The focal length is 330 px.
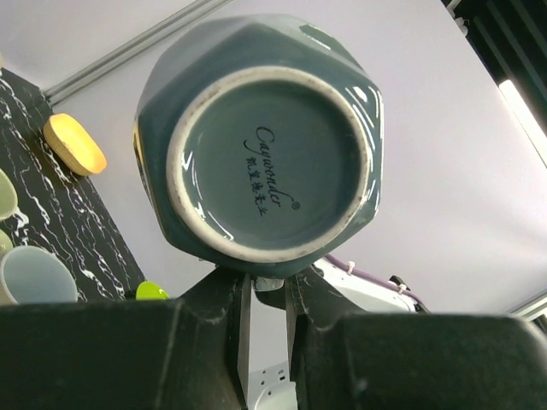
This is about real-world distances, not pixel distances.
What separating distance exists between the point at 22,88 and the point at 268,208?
0.850 meters

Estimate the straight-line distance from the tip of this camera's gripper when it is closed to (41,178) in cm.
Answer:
61.1

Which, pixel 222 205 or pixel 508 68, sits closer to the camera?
pixel 222 205

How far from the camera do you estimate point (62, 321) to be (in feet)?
0.108

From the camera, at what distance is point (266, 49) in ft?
0.252

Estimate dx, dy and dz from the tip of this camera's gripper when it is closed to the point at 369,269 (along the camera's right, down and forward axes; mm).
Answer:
(227, 126, 640)

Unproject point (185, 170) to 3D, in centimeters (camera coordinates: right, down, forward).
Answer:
(-2.1, -0.9, 8.0)

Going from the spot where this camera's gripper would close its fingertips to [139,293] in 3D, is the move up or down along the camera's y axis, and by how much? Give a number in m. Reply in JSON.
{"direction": "down", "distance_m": 0.150}

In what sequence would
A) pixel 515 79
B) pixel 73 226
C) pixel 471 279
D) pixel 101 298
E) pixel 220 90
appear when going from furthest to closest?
pixel 515 79, pixel 471 279, pixel 73 226, pixel 101 298, pixel 220 90

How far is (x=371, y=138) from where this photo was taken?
0.084 meters

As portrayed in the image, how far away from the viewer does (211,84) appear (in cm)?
7.4

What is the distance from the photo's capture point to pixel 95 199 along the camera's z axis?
725mm

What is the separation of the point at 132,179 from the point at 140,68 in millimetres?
279

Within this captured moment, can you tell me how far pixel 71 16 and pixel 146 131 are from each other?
796 millimetres

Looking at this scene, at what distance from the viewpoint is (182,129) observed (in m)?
0.076

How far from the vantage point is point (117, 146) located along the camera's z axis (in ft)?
2.682

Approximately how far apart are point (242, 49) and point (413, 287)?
816 millimetres

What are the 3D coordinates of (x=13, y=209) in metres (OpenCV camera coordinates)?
(-0.285, 0.002, 0.358)

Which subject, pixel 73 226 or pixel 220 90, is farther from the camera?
pixel 73 226

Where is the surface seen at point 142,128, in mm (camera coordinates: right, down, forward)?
(-31, -19, 77)

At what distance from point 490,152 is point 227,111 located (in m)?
0.884

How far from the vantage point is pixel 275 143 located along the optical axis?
8.3cm

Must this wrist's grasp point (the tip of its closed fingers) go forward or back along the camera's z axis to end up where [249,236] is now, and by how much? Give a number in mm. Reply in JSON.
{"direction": "back", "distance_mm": 62}

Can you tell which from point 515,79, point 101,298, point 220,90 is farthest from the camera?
point 515,79

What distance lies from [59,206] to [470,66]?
3.091 ft

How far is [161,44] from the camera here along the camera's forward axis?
0.824 meters

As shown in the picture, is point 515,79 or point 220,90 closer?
point 220,90
